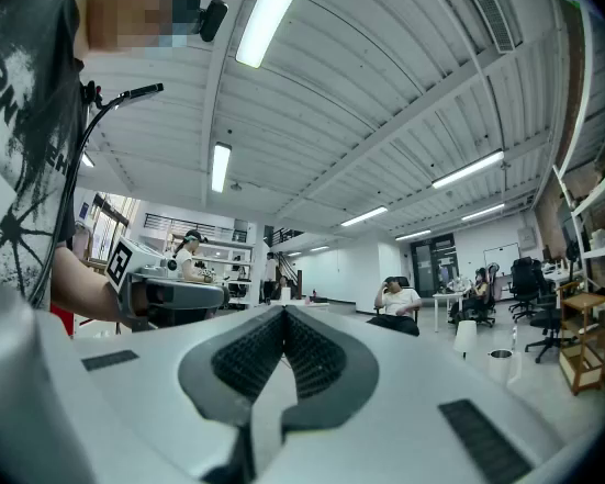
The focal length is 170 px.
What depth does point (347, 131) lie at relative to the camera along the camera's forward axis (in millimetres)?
1824

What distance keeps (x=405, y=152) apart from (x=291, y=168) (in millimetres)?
1829

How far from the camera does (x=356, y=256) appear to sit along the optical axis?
592.0 centimetres

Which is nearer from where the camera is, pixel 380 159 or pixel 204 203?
pixel 380 159

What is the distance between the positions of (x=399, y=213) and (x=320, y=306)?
3.40 m

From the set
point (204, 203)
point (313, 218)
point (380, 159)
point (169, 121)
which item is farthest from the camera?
point (313, 218)

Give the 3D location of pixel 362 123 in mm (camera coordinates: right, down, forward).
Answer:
(769, -1426, 1690)

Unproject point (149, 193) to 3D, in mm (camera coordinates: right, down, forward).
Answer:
(-3739, -1118, 3006)

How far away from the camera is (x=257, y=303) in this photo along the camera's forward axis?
3.84 meters

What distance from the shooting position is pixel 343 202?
3763mm

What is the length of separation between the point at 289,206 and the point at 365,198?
5.728ft

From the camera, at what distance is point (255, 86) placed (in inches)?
47.92

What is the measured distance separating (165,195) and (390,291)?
5193 millimetres

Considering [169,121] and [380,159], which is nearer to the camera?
[169,121]

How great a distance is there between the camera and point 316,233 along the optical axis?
5.21 metres

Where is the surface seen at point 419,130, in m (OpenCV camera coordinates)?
(1.571, -1.407, 1.652)

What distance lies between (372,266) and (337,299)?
197.5cm

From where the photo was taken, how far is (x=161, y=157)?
2055mm

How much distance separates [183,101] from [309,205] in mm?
3216

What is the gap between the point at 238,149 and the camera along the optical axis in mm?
2131

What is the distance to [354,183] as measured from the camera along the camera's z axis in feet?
9.88

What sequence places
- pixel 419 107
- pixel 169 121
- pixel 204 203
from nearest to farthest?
pixel 419 107, pixel 169 121, pixel 204 203

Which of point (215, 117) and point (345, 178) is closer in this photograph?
point (215, 117)
